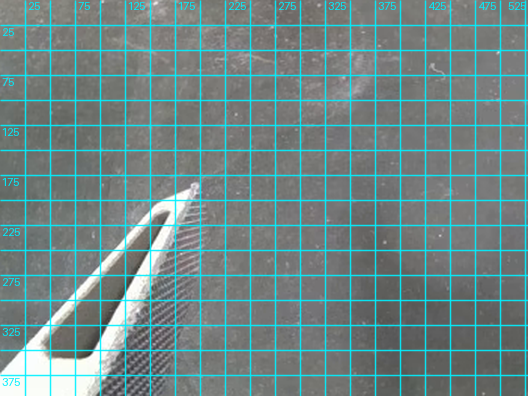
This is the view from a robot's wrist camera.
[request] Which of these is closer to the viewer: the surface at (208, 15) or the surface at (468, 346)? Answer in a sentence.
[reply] Between the surface at (208, 15) and the surface at (468, 346), the lens is nearest to the surface at (468, 346).
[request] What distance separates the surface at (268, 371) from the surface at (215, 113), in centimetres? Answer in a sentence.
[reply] The direct distance between the surface at (268, 371) and the surface at (215, 113) works out to 12.4cm.
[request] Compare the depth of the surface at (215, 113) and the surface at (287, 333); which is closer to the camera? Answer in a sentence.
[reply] Depth-wise, of the surface at (215, 113) and the surface at (287, 333), the nearer is the surface at (287, 333).
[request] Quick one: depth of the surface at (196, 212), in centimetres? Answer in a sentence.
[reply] The z-distance from the camera to the surface at (196, 212) is 12.7cm.
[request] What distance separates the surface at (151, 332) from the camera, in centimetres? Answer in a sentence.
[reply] The camera sees the surface at (151, 332) at a depth of 10.0cm.
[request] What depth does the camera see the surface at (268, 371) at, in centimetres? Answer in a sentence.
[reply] In camera coordinates, the surface at (268, 371) has a depth of 18.6cm.
